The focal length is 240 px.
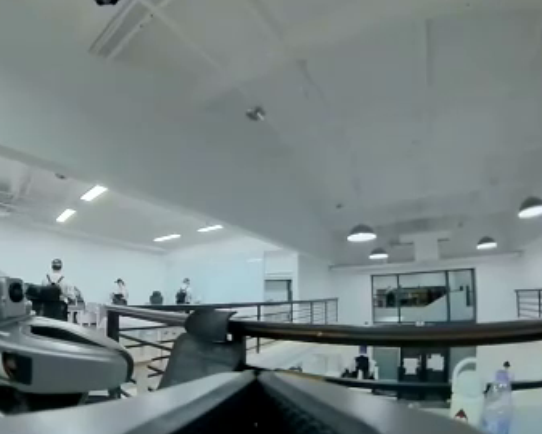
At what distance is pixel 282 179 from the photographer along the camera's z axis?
4.511 meters

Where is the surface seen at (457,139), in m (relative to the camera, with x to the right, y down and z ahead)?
(3.089, -1.384, 3.480)

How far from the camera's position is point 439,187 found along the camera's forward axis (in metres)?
4.698

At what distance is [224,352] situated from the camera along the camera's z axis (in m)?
0.977

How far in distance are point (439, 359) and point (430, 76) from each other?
7.729 meters

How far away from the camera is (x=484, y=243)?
15.950 feet

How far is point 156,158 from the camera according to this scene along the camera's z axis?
97.01 inches

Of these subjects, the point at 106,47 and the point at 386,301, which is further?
the point at 386,301

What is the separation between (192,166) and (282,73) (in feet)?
5.037

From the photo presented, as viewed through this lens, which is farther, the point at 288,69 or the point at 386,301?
the point at 386,301

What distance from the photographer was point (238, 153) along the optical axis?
11.674ft

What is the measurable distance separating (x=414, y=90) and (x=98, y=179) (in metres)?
3.820

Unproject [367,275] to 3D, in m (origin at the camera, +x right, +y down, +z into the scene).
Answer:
(2.611, 1.530, 6.138)

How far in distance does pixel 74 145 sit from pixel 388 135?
4.074m

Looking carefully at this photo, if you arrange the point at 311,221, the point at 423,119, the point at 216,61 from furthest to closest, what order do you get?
the point at 311,221, the point at 423,119, the point at 216,61

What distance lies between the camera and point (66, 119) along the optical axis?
5.572ft

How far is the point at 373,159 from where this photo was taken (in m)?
4.181

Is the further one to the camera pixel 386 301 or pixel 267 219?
pixel 386 301

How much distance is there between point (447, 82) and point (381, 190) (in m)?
2.667

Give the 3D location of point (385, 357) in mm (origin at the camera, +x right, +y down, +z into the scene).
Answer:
(3612, 4253, 6337)

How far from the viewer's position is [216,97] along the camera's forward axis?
2.899m

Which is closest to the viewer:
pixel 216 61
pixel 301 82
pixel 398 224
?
pixel 216 61

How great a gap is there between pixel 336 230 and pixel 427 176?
2.825 meters
